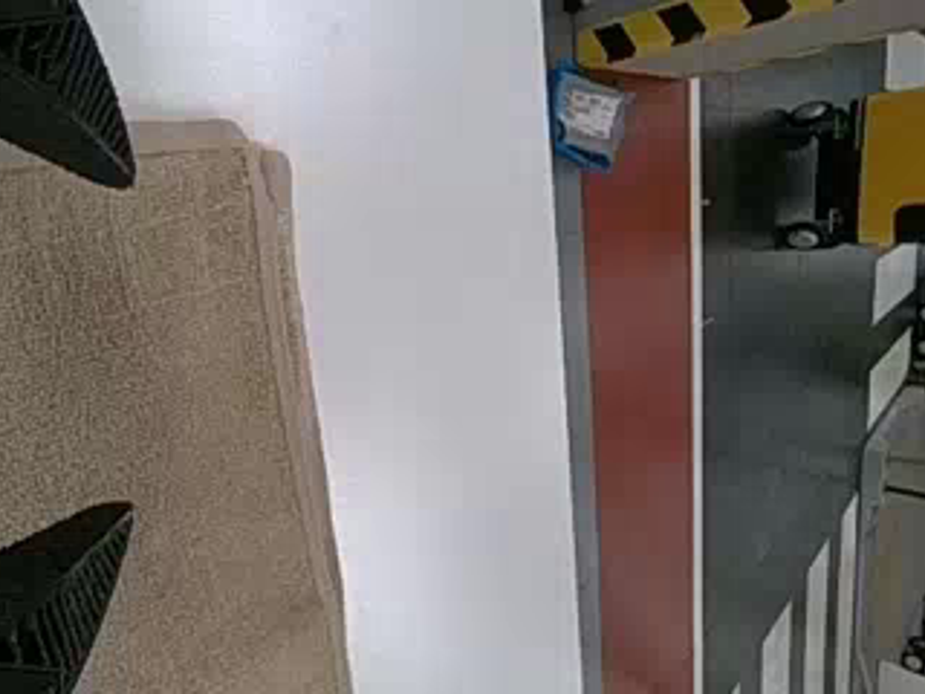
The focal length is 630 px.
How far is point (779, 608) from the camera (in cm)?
388.0
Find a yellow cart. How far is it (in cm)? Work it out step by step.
Pixel: (897, 143)
Edges: (876, 96), (884, 243)
Size in pixels = sqrt((884 - 876)**2 + (243 - 96)**2) = 147 px
Real size ~ 69.6 cm
Depth = focal length * real size / size in pixels = 630 * 69.6 / 147 = 298.3 cm
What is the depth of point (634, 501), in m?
2.447
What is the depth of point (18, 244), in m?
0.212
